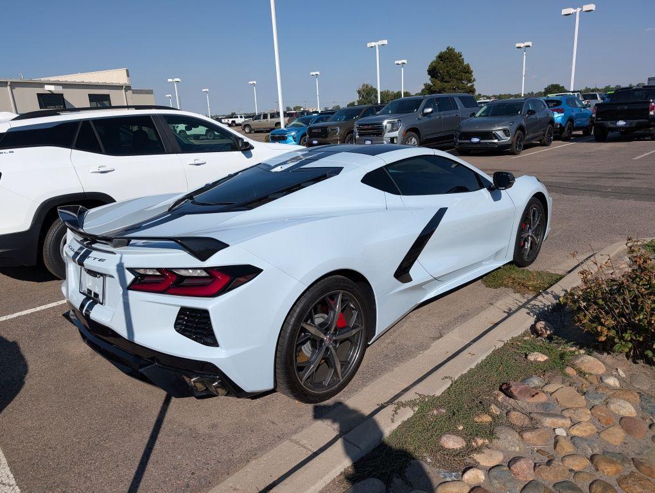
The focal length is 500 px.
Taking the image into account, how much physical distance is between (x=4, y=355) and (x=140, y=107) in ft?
11.7

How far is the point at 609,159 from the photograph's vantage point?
14.6 metres

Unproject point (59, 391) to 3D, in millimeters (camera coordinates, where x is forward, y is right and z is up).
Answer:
(3430, -1830, -993)

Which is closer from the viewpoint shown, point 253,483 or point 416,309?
point 253,483

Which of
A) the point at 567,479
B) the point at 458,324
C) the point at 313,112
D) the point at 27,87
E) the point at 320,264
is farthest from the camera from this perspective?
the point at 313,112

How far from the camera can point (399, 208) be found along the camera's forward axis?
3.68 meters

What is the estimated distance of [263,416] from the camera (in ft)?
10.1

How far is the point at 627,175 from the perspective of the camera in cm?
1148

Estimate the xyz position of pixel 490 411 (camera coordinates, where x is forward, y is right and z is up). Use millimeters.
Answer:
(2922, 950, -958)

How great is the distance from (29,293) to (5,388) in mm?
2157

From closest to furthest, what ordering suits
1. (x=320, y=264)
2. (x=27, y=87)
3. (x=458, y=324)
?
(x=320, y=264) < (x=458, y=324) < (x=27, y=87)

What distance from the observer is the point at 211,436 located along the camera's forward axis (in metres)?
2.90

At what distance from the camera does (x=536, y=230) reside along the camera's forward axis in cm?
548

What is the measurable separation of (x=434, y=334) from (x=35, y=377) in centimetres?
302

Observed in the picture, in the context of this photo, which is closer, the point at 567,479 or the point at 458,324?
the point at 567,479

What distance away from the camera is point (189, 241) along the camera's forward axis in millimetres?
2625

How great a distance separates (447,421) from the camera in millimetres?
2822

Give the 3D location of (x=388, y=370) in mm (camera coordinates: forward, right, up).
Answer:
(3566, 435, -877)

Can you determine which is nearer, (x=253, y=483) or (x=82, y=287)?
(x=253, y=483)

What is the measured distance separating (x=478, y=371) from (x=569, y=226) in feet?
15.4

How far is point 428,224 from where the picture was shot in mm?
3809

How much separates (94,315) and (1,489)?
3.15 ft

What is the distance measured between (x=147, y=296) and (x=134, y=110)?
4.30 meters
